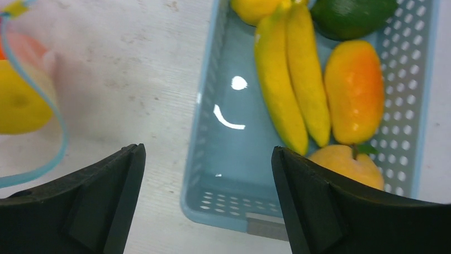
(1) To grab the basket near [229, 197], do I steer left or right?
Solution: right
(2) Which way, and how far, should the hand shift sideways to be centered on the green leaf near [366, 149]? Report lengths in inches.
Solution: 6.7 right
(3) With respect to the gripper, is the yellow leafed lemon near [14, 111] located on the left or on the right?
Solution: left
(4) In the approach direction, what's the distance between the fingertips and the yellow leafed lemon near [14, 111]? Report lengths in inches. Leave out the unit.
Solution: 2.6
(5) What direction, left or right, puts the gripper in line with the mango near [352, 72]?
Solution: right
(6) How far does the hand have to reach forward to get level with the mango near [352, 72]? Report lengths in inches. Leave out the unit.
Solution: 4.7
(7) How far does the hand have to reach forward to get level with the basket near [229, 197]? Report lengths in inches. Leave out the unit.
Solution: 1.1
